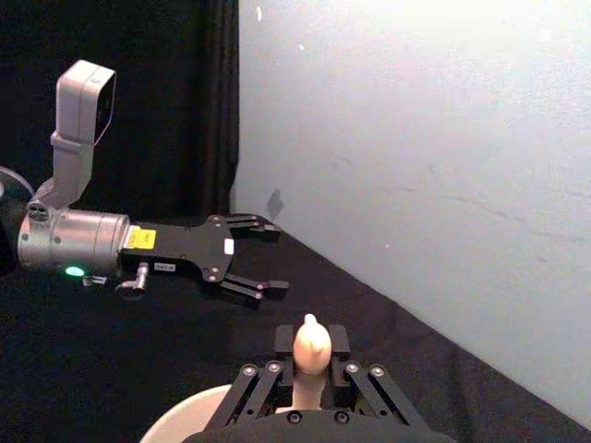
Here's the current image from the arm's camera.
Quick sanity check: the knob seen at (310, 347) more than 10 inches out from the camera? no
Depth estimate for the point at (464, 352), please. The point at (464, 352) sits about 17.2 inches away.
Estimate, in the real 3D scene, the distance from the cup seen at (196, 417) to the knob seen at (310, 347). I'd say 5.9 inches.
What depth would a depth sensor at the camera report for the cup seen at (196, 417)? 9.6 inches from the camera.
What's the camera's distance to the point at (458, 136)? I'd say 17.3 inches.
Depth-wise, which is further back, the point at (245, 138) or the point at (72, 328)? I think the point at (245, 138).
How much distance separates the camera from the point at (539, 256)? Roughly 14.8 inches from the viewpoint.
